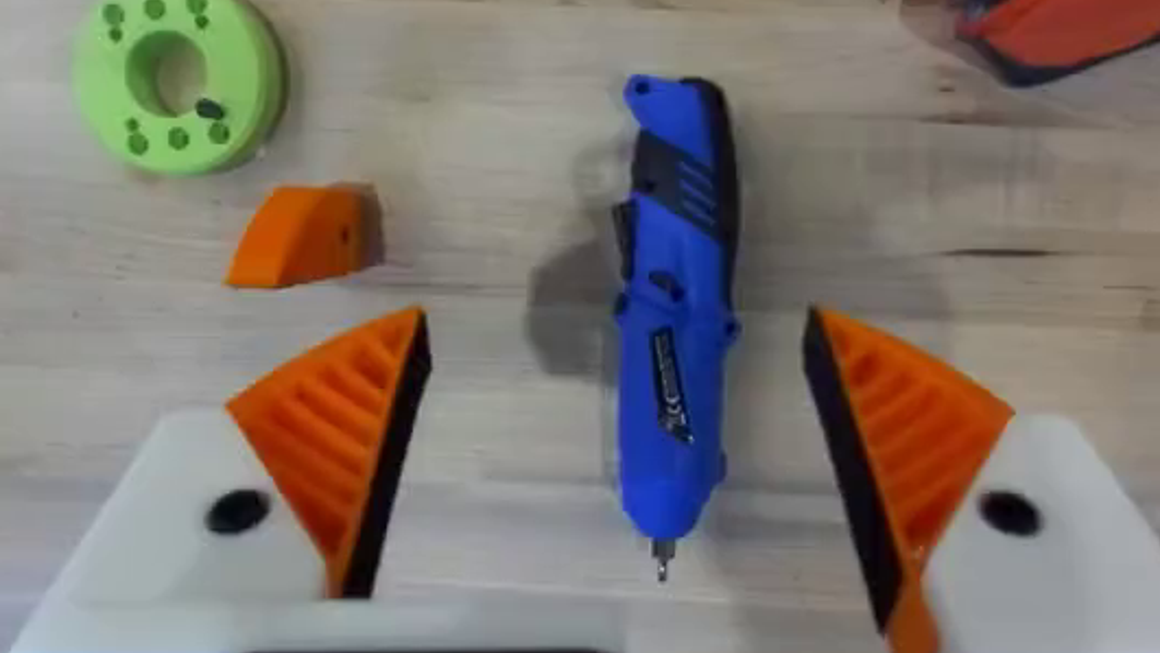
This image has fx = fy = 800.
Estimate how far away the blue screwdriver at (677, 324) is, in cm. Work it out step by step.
Physical size: about 20.0 cm
Edges: (677, 81), (677, 542)
Size in pixels = 542 - 81 = 461 px
Distance from the camera = focal length * physical size / size in pixels = 800 * 20.0 / 461 = 34.7 cm
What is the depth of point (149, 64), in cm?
36.7
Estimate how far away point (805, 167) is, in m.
0.369
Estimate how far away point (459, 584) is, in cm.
39.9
